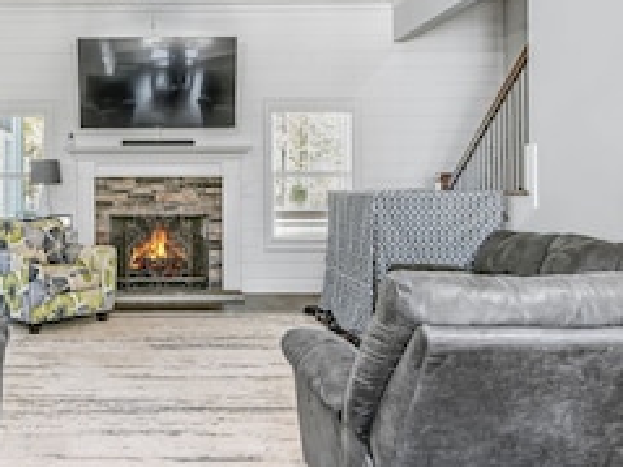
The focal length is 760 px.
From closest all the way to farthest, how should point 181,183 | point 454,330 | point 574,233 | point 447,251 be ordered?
point 454,330
point 574,233
point 447,251
point 181,183

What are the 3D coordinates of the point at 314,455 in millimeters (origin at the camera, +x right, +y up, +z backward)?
(-17, -775, -2801)

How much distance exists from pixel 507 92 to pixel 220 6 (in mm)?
2972

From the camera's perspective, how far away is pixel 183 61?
711 centimetres

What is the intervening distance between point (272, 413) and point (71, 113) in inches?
178

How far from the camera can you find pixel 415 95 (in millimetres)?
7832

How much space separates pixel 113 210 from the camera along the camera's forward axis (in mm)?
7340

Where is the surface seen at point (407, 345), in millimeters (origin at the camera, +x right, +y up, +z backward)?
(218, -269, -1976)

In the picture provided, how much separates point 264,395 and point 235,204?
3.58 m

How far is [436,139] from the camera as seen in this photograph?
311 inches

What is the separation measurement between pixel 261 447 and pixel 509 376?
1.67 metres

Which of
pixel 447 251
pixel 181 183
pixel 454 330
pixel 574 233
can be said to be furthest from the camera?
pixel 181 183

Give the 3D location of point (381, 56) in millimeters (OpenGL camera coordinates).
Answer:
(648, 1789, -7719)

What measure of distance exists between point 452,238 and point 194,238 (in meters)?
3.01

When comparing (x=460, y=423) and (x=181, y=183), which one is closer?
(x=460, y=423)

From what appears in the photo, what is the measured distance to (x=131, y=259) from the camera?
24.6ft

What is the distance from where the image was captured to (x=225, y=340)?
5458 mm

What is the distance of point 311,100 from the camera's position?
7619 mm

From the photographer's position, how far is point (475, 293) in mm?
1943

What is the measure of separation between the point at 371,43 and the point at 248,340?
360 cm

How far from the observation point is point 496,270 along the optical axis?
4874 millimetres

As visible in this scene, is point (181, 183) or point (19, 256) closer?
point (19, 256)

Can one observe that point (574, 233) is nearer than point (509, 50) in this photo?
Yes
